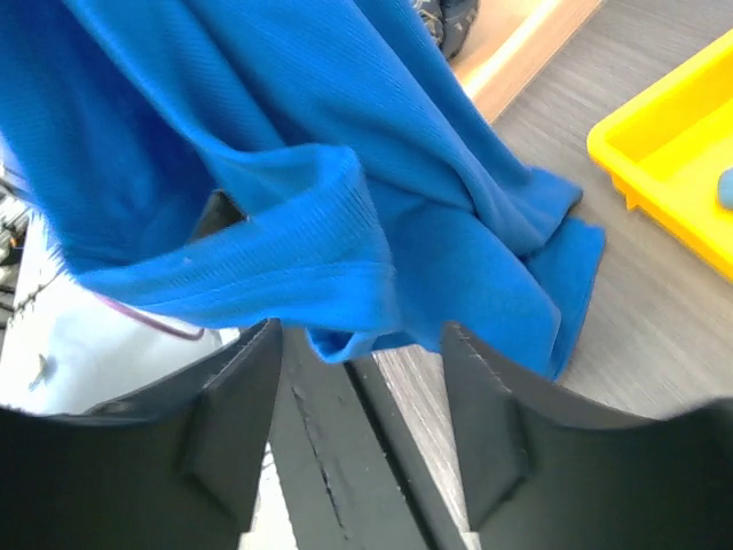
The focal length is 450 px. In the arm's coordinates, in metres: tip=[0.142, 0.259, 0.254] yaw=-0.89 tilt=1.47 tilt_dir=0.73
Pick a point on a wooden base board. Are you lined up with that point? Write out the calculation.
Wooden base board: at (515, 37)
Spot straight below the gripper: (520, 460)
Offset right in the picture ≈ 0.083 m
Offset up in the picture ≈ 0.388 m
Picture right, in the arm's axes = (cos(yaw), sin(yaw)) = (cos(-0.89), sin(-0.89)) = (0.629, -0.777)
Picture up, in the arm's axes = (-sin(yaw), cos(yaw)) = (0.777, 0.629)
Move = offset right * picture right + offset up * picture up = 0.083 * (0.629, -0.777) + 0.388 * (0.777, 0.629) = (0.354, 0.180) m
Target = tip + move = (0.142, 0.259) + (0.354, 0.180) = (0.496, 0.439) m
Length of the move = sqrt(0.354^2 + 0.180^2) = 0.397 m
Lined up (within 0.02 m)? 0.397 >= 0.02, so no
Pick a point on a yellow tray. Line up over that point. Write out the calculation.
Yellow tray: at (662, 148)
Spot straight below the gripper: (520, 460)
Offset right in the picture ≈ 0.165 m
Offset up in the picture ≈ 0.231 m
Picture right, in the arm's axes = (cos(yaw), sin(yaw)) = (cos(-0.89), sin(-0.89)) = (0.629, -0.777)
Picture up, in the arm's axes = (-sin(yaw), cos(yaw)) = (0.777, 0.629)
Move = offset right * picture right + offset up * picture up = 0.165 * (0.629, -0.777) + 0.231 * (0.777, 0.629) = (0.283, 0.017) m
Target = tip + move = (0.142, 0.259) + (0.283, 0.017) = (0.425, 0.276) m
Length of the move = sqrt(0.283^2 + 0.017^2) = 0.284 m
Lined up before moving (within 0.02 m)? 0.284 >= 0.02, so no
